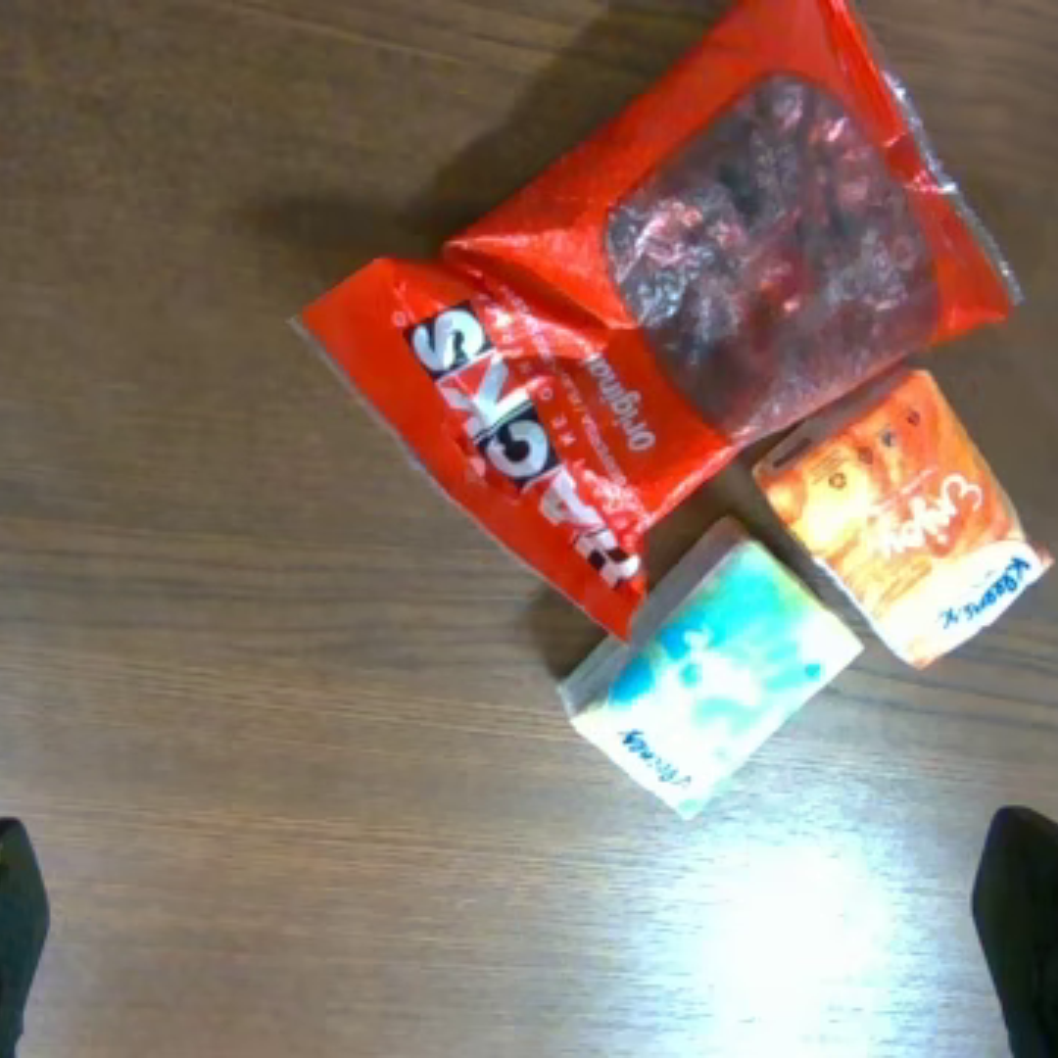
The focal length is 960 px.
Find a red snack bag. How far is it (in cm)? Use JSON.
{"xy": [745, 248], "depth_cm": 23.2}
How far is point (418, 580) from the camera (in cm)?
28.2
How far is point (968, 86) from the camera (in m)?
0.259
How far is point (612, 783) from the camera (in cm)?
31.0
